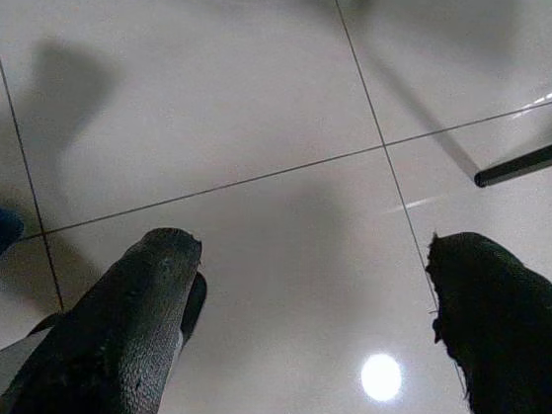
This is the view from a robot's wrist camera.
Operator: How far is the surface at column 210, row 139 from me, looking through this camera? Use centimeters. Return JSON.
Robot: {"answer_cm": 65.1}
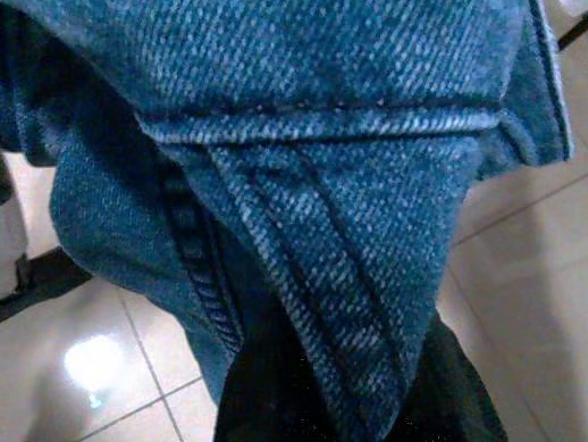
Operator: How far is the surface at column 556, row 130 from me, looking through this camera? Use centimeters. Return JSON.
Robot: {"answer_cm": 10.5}
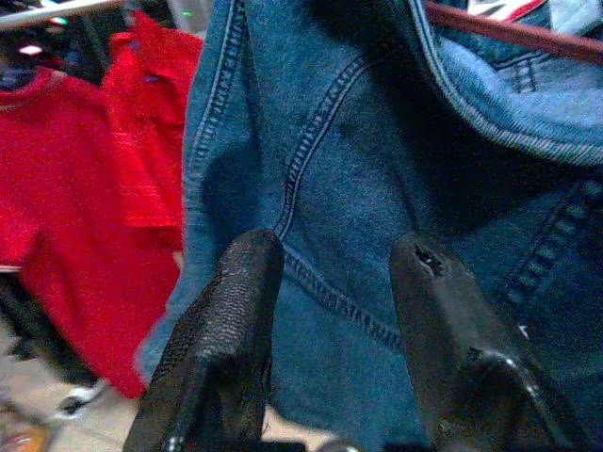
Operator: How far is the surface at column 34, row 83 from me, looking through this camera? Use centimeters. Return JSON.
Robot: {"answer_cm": 68.7}
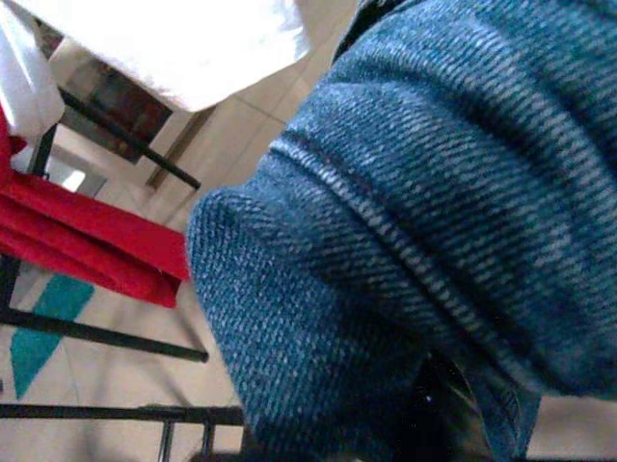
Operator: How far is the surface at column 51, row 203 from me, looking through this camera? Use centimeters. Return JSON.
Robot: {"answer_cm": 31.3}
